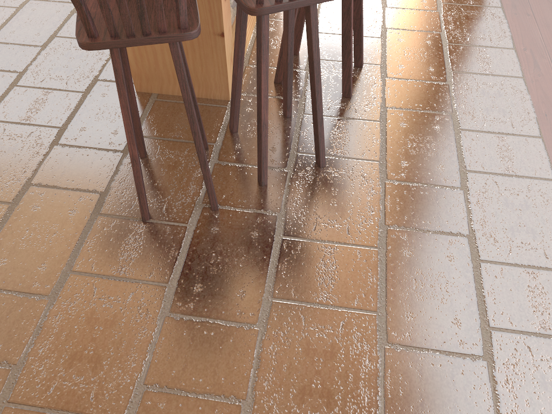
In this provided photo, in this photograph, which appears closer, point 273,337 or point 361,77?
point 273,337

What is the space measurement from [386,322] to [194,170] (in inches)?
44.1

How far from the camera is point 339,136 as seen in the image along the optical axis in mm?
2446

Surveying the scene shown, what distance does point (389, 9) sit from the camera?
326 centimetres

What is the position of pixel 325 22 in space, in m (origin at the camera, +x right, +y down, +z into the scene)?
(0.33, -1.21, 3.15)

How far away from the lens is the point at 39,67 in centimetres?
282

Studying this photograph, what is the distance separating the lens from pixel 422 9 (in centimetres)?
326

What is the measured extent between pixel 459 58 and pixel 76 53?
7.63 feet

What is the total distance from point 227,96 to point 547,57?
6.44 ft

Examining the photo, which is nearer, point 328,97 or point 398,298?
point 398,298

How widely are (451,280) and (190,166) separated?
128 cm

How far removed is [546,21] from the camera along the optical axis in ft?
10.4

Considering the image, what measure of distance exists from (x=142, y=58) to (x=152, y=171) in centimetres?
65

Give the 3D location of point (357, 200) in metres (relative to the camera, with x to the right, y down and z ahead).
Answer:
(0.37, -0.03, 2.17)

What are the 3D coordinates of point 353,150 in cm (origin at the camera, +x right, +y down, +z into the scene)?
(39, -28, 238)

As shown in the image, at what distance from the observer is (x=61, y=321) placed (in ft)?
5.86

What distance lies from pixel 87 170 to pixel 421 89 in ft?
6.04

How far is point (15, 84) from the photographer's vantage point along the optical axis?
2707mm

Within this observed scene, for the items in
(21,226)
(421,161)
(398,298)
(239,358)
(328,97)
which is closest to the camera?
(239,358)

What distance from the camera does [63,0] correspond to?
333cm

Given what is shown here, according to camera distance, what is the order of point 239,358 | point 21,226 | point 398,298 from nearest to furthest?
point 239,358, point 398,298, point 21,226

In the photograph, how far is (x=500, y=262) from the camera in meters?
1.96
